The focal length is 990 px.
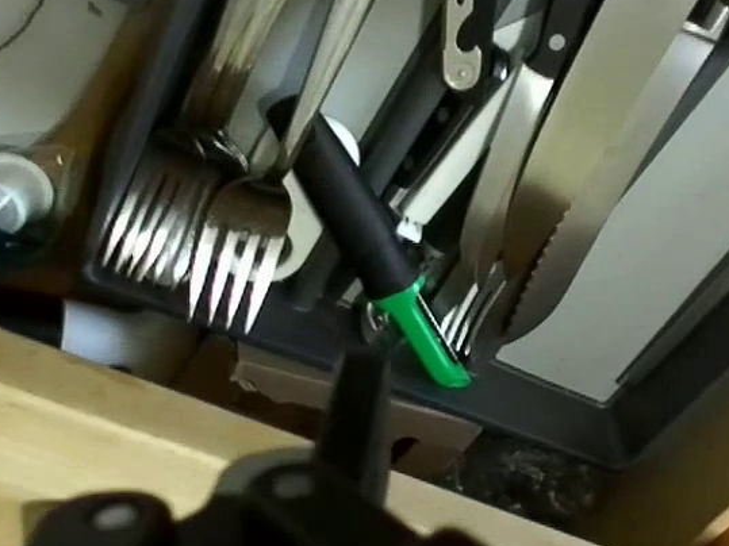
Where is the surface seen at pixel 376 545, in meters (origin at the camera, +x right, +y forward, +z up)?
(0.001, 0.100, -0.027)

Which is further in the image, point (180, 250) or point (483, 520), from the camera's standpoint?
point (180, 250)

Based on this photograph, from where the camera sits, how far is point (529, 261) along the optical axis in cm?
50.1

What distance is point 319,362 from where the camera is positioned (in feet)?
1.68

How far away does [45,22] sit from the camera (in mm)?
450

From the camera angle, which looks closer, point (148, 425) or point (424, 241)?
point (148, 425)

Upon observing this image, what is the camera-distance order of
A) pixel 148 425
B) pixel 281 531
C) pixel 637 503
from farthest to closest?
pixel 637 503 → pixel 148 425 → pixel 281 531

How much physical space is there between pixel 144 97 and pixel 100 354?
0.16m

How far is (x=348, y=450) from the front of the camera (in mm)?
128

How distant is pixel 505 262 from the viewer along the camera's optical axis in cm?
50.3

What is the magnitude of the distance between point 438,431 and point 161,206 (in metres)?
0.19

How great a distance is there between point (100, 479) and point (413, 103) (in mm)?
215

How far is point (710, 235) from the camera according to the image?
20.19 inches

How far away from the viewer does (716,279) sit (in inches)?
20.69

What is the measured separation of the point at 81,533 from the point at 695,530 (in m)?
0.48

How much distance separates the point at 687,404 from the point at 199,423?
29.8 cm

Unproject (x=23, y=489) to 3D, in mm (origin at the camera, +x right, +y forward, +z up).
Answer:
(-118, 360, -76)

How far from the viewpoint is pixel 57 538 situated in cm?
10.8

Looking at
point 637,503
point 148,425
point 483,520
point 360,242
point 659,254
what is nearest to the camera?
point 148,425

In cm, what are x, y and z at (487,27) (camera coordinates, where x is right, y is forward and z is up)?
(5.3, 42.0, 10.4)

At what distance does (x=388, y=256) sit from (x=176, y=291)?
0.10 meters

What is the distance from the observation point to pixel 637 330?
55.4 cm

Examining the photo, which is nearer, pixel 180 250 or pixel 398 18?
pixel 398 18
